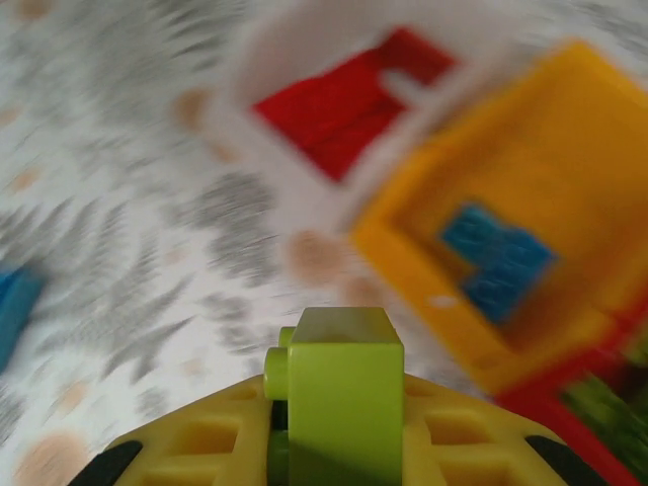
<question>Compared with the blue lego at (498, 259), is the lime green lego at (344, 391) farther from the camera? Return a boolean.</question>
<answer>False</answer>
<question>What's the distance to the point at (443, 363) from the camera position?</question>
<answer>~24.6 centimetres.</answer>
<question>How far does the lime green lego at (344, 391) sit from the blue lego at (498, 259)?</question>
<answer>~20.9 centimetres.</answer>
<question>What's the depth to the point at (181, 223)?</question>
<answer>~27.0 centimetres.</answer>
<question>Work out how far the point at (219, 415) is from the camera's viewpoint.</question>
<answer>~7.0 centimetres.</answer>
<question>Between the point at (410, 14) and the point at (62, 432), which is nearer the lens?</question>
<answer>The point at (62, 432).</answer>
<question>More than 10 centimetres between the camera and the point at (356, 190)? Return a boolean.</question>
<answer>True</answer>
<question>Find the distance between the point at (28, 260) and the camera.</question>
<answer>~25.7 centimetres.</answer>
